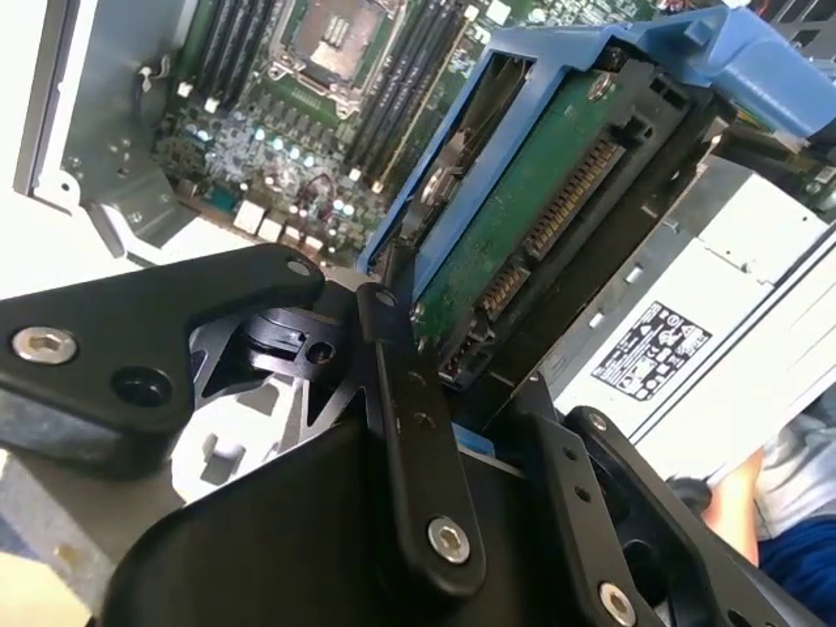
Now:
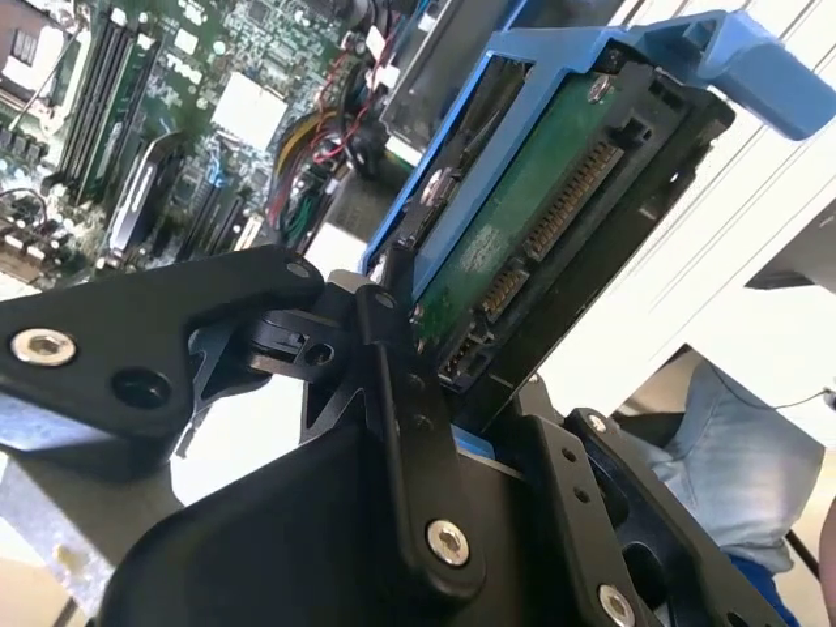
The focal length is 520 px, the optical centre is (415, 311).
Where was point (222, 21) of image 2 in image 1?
out of view
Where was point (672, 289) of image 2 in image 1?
out of view
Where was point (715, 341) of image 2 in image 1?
out of view
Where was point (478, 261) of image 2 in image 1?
moved
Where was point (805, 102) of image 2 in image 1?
moved
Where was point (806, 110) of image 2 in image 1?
moved
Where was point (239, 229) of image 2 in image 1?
hidden
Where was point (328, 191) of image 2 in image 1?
hidden
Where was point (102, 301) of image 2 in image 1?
on the gripper
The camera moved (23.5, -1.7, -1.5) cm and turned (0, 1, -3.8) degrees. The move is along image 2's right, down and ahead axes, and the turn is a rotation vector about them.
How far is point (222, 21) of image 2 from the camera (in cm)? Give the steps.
In image 1: out of view, so can't triangulate
Estimated depth ~ 37.7 cm
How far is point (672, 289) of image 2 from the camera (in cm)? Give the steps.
In image 1: out of view, so can't triangulate
Estimated depth ~ 50.9 cm
